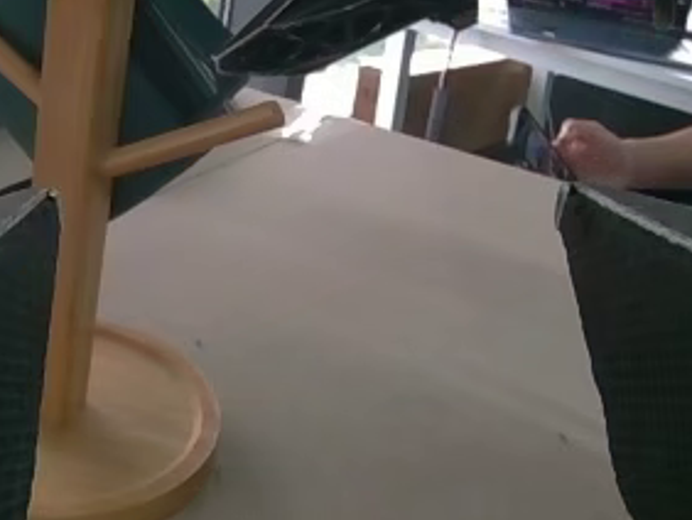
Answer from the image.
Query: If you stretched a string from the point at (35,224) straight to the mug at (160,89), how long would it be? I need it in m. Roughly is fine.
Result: I'd say 0.22 m.
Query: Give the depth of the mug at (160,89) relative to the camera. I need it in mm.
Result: Close to 305 mm.
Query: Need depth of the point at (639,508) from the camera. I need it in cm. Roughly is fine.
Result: 9 cm or so.
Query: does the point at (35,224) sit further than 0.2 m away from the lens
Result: no
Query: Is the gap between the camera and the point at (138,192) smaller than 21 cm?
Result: no
